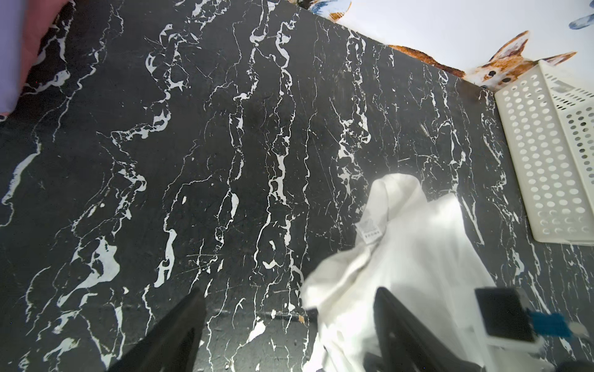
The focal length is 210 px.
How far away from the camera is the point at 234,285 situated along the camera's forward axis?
223mm

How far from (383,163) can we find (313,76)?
0.17 m

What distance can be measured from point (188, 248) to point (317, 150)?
19.7 cm

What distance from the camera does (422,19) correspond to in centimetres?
38.6

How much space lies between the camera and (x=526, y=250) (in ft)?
1.23

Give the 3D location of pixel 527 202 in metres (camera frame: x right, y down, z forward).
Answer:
(0.455, 0.037, 0.399)

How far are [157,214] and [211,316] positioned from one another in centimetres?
11.2

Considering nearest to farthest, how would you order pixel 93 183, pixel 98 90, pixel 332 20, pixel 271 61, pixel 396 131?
1. pixel 93 183
2. pixel 98 90
3. pixel 271 61
4. pixel 396 131
5. pixel 332 20

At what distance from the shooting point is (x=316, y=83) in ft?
1.07

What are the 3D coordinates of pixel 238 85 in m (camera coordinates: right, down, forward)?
(-0.072, -0.123, 0.285)

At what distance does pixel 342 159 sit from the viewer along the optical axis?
0.30m

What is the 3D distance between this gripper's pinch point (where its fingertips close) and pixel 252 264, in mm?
149

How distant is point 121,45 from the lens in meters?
0.25

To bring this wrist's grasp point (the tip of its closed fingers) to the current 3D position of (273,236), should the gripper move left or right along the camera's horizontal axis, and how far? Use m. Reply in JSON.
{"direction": "left", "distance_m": 0.021}

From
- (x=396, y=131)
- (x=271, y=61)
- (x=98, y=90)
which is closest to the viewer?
(x=98, y=90)

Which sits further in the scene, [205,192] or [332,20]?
[332,20]

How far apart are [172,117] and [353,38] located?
0.34 m

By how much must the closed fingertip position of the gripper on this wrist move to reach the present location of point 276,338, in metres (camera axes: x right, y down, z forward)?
(-0.016, 0.106, 0.127)

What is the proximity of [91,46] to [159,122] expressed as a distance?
114mm

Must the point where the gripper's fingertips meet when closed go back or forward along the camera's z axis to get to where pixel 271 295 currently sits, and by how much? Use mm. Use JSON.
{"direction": "forward", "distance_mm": 135}

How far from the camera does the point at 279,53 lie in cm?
32.1

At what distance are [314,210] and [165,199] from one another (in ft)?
0.57

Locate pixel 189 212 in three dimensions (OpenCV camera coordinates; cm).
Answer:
(-11.1, 3.1, 22.8)

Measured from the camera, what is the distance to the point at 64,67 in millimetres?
228

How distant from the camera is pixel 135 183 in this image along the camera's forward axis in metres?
0.22

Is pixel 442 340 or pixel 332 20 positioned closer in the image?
pixel 442 340

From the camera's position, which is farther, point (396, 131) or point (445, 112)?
point (445, 112)
